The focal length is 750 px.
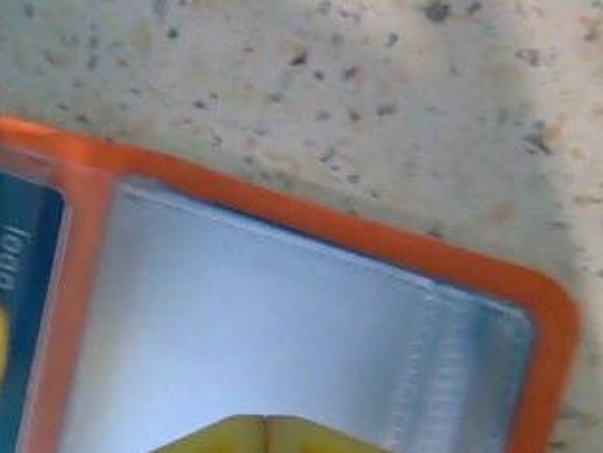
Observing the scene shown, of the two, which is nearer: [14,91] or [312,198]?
[312,198]

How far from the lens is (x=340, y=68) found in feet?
0.385

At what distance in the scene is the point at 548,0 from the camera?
0.103 meters

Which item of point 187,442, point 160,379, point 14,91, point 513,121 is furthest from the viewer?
point 14,91

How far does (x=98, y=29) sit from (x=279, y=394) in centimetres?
7.5

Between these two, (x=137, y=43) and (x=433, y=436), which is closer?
(x=433, y=436)

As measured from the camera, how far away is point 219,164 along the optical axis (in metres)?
0.128

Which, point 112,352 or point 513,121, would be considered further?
point 112,352

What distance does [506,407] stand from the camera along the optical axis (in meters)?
0.107

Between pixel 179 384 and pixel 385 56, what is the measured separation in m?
0.063

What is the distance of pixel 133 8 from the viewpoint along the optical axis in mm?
135

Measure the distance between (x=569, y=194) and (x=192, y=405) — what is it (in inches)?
2.63

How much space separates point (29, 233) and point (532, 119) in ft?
0.284

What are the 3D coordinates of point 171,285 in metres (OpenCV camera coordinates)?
(-0.022, 0.010, 0.126)

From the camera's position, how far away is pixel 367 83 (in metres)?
0.116

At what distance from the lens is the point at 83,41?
5.54 inches

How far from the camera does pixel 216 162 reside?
0.129 m

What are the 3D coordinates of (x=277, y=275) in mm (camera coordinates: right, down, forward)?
(-4, 8, 119)

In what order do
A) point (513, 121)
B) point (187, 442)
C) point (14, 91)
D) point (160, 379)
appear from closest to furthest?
point (187, 442)
point (513, 121)
point (160, 379)
point (14, 91)

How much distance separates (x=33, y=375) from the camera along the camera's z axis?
0.439 feet

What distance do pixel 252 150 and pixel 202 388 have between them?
4.0 centimetres

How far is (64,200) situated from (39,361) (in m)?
0.029

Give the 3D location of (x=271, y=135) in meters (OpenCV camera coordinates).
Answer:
(-0.005, -0.015, 0.123)
